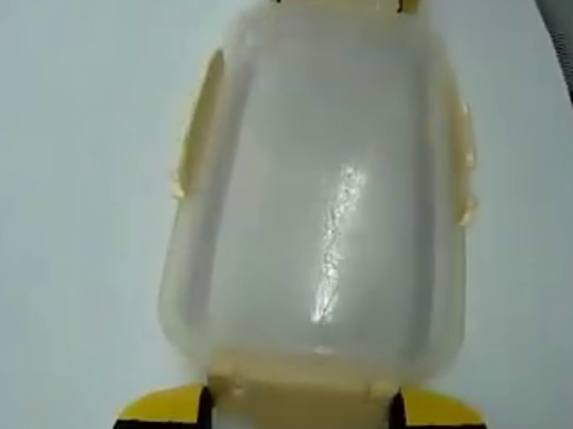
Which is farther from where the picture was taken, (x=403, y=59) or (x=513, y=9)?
(x=513, y=9)

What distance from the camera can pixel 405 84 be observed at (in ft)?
0.587

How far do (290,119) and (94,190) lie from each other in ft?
0.355

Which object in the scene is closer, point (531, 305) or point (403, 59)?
point (531, 305)

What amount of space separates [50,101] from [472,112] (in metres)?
0.263

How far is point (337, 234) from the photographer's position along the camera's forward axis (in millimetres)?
151

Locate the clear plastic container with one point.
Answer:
(320, 204)

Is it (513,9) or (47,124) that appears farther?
(513,9)

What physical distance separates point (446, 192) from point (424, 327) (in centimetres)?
6.2

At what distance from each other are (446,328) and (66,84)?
0.263 metres

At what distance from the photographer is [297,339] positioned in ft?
0.453

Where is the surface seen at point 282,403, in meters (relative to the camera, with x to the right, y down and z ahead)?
(-0.002, 0.059, 0.108)

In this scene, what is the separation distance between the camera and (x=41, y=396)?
0.145 m

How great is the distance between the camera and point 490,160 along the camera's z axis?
7.19 inches

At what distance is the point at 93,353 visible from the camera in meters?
0.153

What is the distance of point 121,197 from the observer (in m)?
0.179

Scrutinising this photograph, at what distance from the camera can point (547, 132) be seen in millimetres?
190

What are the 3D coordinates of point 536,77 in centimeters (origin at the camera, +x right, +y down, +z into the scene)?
(17.2, -9.6, 20.5)
